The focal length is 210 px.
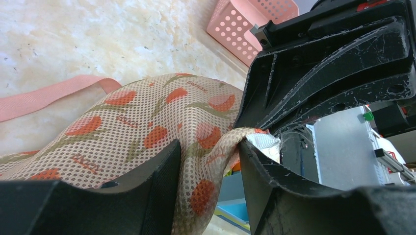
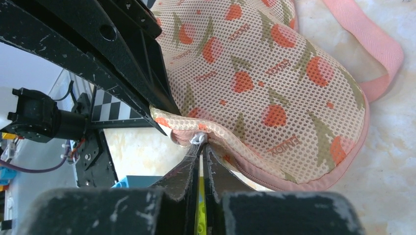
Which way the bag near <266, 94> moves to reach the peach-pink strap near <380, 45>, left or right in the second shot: right.
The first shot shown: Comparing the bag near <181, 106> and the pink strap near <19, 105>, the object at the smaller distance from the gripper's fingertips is the bag.
